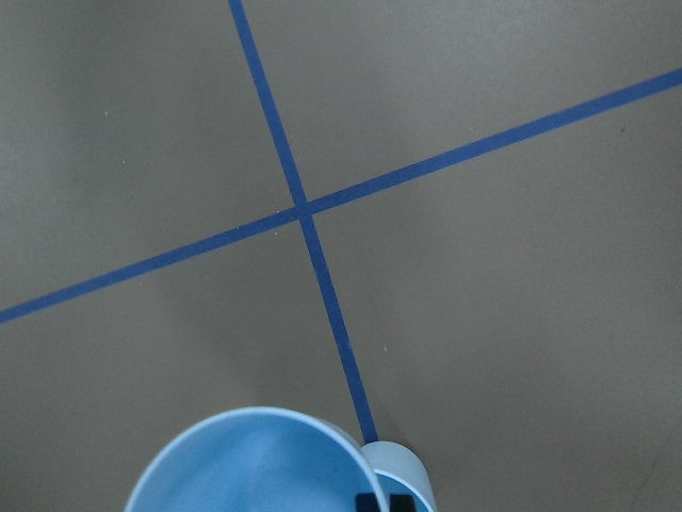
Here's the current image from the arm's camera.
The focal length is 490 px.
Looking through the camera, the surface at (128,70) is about 40 cm away.
